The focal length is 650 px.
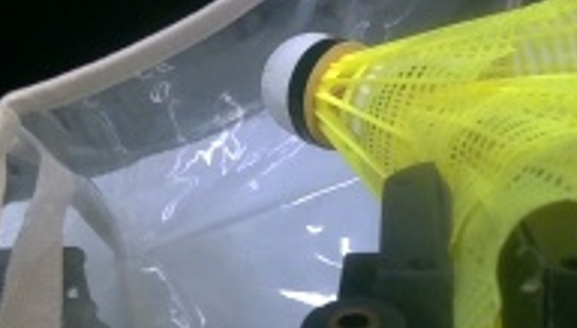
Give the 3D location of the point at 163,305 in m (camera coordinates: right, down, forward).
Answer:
(-0.065, 0.076, 0.365)

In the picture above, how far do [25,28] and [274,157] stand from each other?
1.810 feet

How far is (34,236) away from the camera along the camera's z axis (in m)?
0.23

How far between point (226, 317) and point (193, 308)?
0.02 meters

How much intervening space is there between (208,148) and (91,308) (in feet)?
0.60

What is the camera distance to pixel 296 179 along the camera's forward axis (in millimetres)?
411

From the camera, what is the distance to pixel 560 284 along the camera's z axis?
68 millimetres

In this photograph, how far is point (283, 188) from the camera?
40.8cm

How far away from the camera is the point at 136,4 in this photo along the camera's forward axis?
2.849ft

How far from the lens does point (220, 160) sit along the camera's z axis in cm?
43.2

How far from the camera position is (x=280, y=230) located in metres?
0.39

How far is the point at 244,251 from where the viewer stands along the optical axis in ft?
1.25

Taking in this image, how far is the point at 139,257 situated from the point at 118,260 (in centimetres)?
1.1

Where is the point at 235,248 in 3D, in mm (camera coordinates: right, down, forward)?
(-28, 48, 384)

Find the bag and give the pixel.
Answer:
[148, 191]
